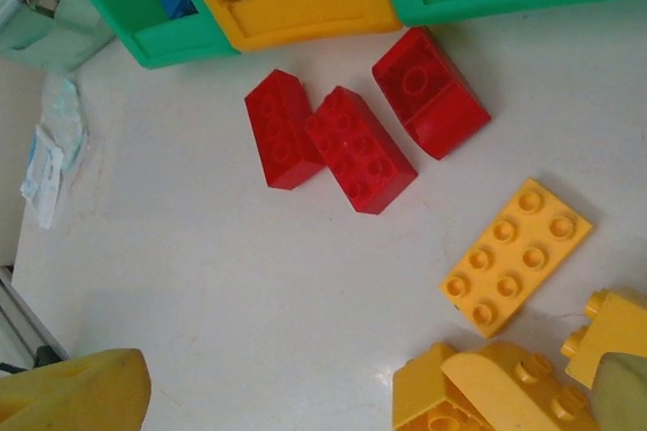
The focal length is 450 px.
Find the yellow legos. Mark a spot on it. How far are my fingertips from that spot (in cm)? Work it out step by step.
Where the fingertips would meet: pixel (371, 373), depth ~ 9.4 cm
Yellow legos: pixel (516, 256), depth ~ 18.4 cm
Forward = object depth - fingertip depth = 18.4 - 9.4 = 9.0 cm
Right of the fingertips ~ 6.1 cm
Down from the fingertips ~ -1.6 cm
Straight-line distance = sqrt(forward**2 + right**2 + down**2) = sqrt(9.0**2 + 6.1**2 + (-1.6)**2) = 11.0 cm
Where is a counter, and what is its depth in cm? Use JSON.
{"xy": [207, 304], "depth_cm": 32.5}
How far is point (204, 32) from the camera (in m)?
0.282
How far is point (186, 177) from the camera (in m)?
0.355
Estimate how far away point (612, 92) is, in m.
0.176
